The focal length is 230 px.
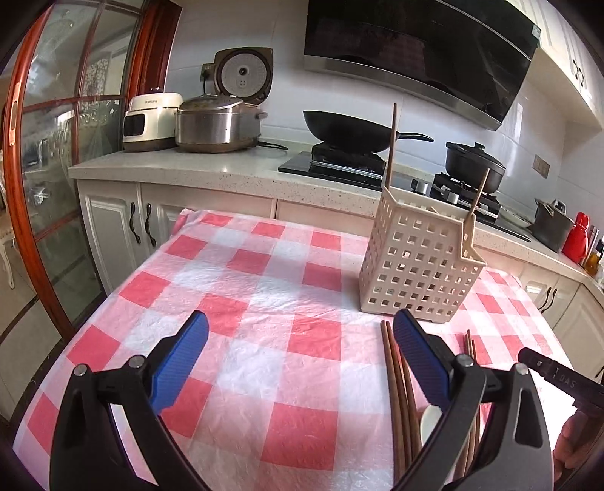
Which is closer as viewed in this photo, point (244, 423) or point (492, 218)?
point (244, 423)

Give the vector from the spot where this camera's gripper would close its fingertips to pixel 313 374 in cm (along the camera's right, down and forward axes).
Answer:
(1.2, 8.6, 6.9)

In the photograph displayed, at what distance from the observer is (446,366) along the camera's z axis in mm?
64

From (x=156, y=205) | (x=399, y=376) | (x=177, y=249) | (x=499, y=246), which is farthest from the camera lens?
(x=156, y=205)

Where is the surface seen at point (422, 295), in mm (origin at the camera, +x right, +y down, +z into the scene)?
(152, 59, 258)

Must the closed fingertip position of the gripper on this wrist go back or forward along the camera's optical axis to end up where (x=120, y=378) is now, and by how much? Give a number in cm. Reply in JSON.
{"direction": "back", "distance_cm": 7.8}

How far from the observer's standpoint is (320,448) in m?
0.134

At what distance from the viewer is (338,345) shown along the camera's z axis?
236mm

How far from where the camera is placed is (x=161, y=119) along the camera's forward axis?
632 mm

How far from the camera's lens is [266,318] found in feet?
0.834

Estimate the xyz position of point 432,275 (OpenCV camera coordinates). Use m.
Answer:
(0.154, 0.032, 0.243)

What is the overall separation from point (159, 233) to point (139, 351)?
0.464 m

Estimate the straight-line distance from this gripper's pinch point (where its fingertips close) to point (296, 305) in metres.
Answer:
0.156

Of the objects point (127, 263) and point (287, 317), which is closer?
point (287, 317)

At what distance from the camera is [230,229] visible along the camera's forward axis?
16.86 inches

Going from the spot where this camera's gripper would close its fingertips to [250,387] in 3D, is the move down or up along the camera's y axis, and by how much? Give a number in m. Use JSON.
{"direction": "down", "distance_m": 0.089}

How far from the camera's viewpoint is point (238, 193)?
47.4cm

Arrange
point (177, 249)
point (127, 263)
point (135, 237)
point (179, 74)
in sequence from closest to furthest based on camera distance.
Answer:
point (177, 249) → point (135, 237) → point (127, 263) → point (179, 74)

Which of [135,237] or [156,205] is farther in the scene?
[135,237]

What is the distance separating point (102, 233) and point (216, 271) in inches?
25.40

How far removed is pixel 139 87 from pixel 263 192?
1.076 m

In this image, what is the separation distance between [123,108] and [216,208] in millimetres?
969

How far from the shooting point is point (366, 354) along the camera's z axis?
0.227 m

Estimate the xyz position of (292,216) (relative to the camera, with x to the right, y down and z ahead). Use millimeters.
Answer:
(-18, -67, 489)

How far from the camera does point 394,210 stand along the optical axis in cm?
21.7

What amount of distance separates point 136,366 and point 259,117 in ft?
2.781

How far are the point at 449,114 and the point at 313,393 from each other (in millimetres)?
1158
